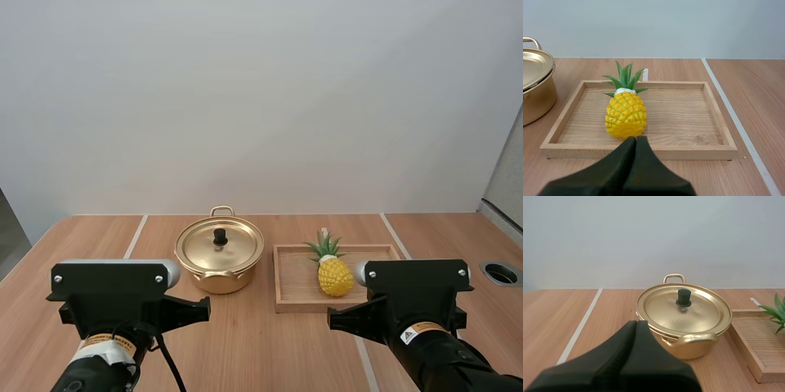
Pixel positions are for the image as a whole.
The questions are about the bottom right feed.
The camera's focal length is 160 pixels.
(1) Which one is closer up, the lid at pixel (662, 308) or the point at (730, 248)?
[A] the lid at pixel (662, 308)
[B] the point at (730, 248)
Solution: A
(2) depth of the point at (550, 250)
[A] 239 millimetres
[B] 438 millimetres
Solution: B
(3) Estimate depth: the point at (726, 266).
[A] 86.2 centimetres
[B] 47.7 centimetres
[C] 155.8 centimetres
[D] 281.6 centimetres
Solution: B
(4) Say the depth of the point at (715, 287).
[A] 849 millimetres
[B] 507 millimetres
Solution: B
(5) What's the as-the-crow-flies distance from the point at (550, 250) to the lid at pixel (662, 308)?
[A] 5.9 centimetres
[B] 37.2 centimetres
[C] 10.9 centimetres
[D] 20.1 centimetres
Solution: B
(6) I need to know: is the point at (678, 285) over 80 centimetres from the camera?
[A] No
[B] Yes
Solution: A
